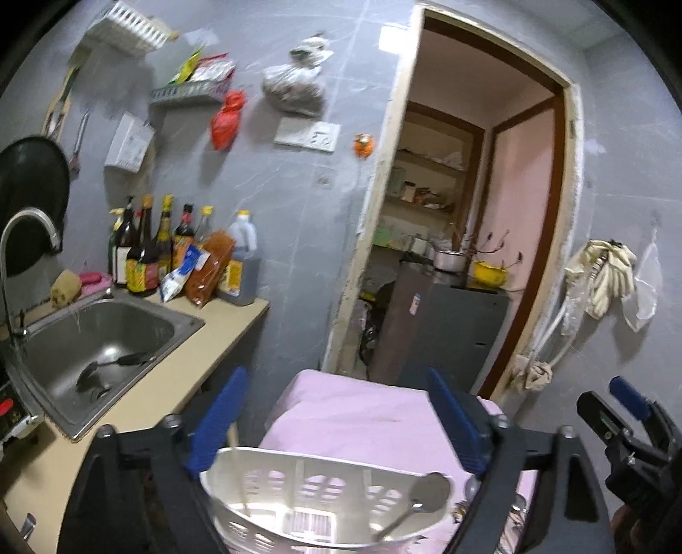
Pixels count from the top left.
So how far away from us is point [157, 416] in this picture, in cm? About 27.4 centimetres
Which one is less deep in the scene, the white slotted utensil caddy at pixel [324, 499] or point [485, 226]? The white slotted utensil caddy at pixel [324, 499]
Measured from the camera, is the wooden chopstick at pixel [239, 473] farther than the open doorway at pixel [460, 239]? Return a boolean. False
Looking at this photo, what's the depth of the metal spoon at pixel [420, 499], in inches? About 6.4 inches
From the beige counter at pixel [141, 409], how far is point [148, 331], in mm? About 325 millimetres
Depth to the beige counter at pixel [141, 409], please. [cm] About 27.0 centimetres
